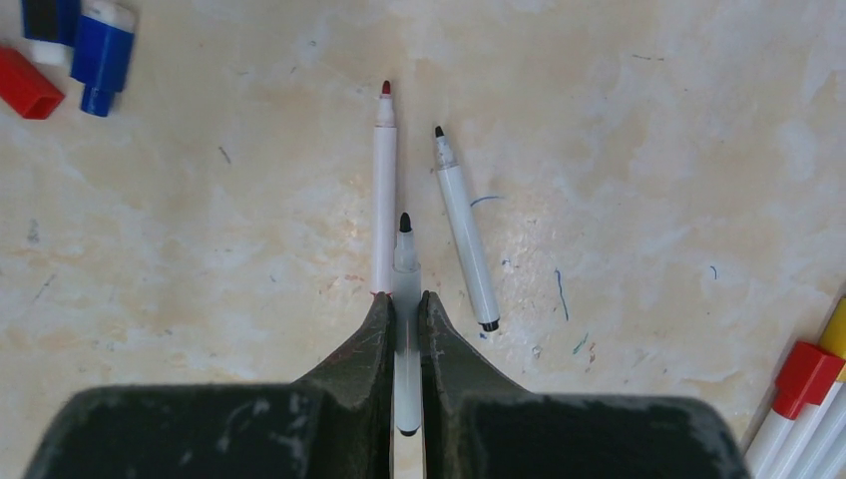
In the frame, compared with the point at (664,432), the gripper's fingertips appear higher.
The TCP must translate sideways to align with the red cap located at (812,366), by 172 mm right.
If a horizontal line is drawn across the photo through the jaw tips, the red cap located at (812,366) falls below it.
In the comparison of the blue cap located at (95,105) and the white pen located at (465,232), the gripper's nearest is the white pen.
